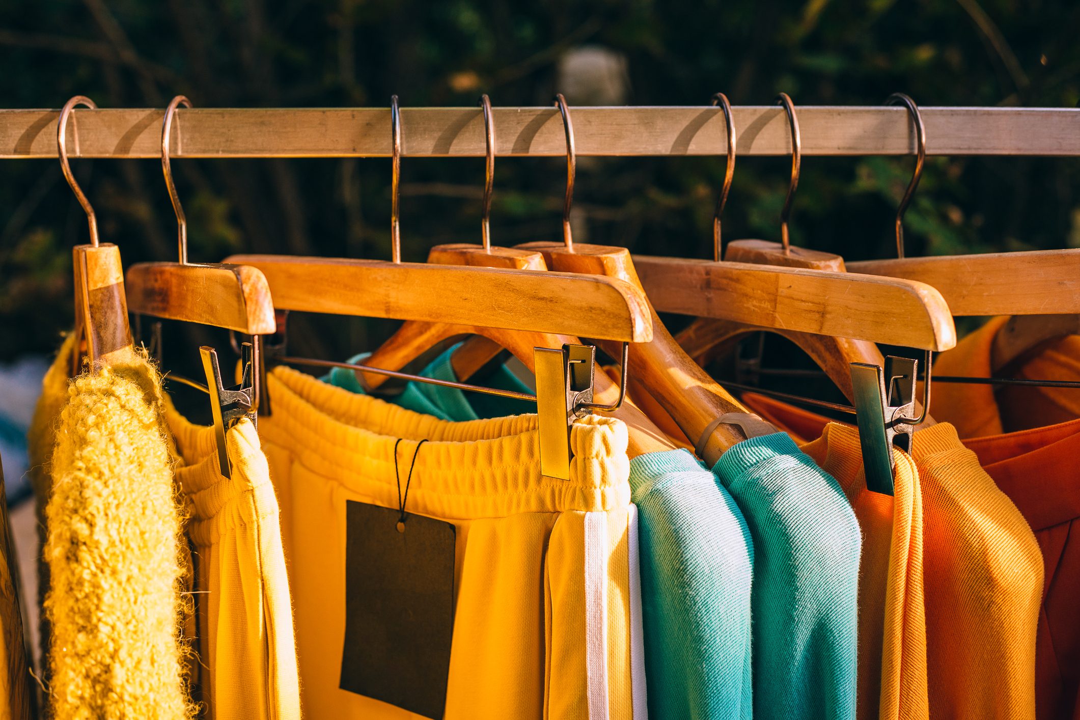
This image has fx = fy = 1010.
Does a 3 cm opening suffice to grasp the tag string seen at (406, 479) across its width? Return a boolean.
true
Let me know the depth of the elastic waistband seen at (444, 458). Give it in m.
0.786 m
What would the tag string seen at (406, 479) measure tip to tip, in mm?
68 mm
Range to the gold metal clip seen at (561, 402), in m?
0.718 m
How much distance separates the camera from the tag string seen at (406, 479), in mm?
816 mm
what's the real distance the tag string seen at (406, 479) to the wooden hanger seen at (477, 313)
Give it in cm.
15.0 cm
